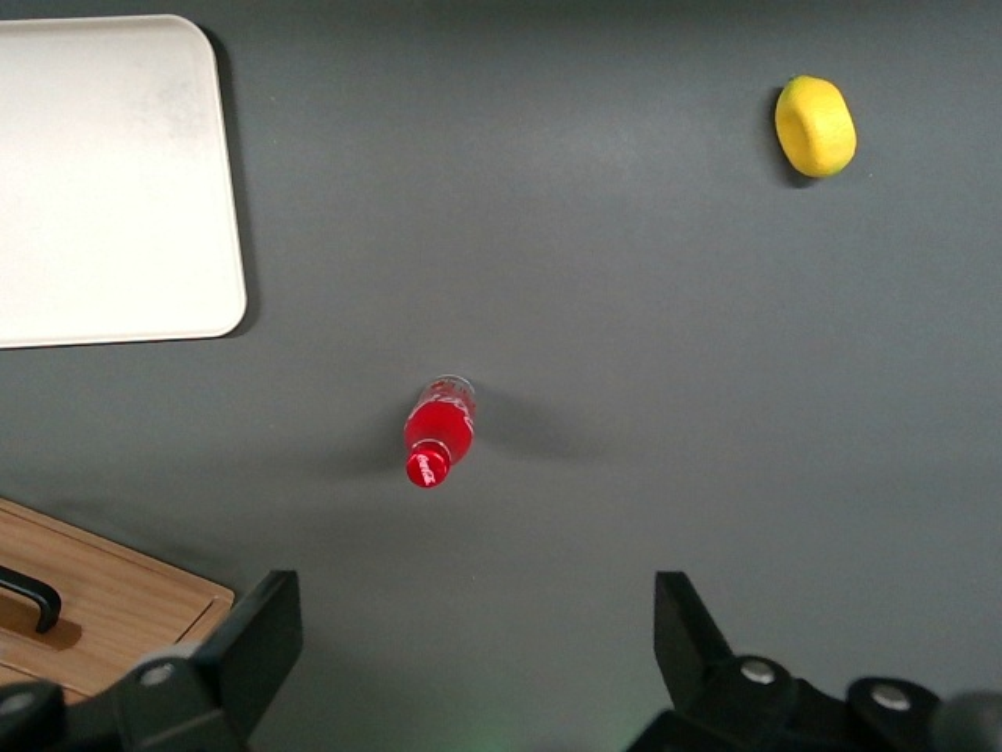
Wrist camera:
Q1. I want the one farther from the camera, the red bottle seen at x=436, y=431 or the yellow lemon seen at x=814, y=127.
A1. The yellow lemon

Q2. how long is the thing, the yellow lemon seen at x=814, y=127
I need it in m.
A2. 0.087 m

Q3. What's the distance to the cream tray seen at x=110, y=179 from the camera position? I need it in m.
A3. 0.531 m

